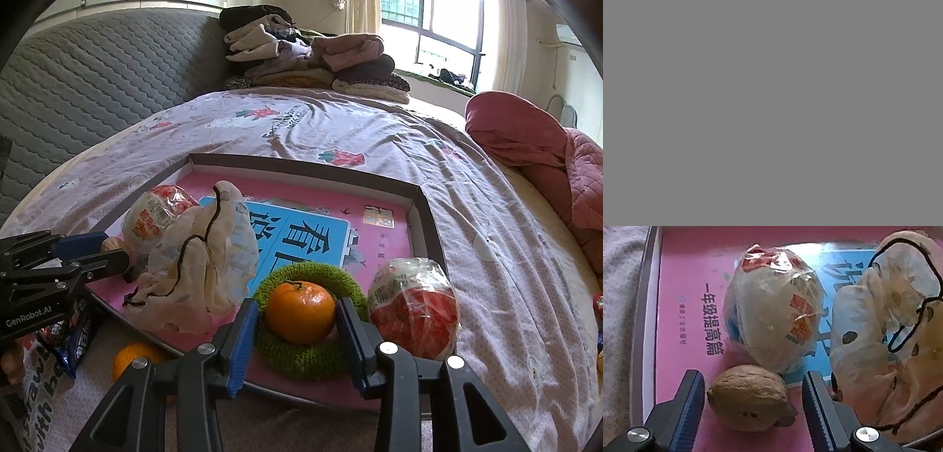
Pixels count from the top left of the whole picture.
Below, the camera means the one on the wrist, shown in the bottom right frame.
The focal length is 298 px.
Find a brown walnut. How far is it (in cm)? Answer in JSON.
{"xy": [749, 397], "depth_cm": 11.6}
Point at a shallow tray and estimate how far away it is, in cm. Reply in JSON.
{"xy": [645, 309], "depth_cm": 16.5}
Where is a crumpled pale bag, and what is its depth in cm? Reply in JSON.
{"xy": [905, 337], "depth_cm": 14.1}
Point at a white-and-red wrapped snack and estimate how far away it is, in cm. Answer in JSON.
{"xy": [775, 309], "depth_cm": 13.4}
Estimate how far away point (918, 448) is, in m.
0.10
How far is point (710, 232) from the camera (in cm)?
25.2
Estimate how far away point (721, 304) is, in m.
0.20
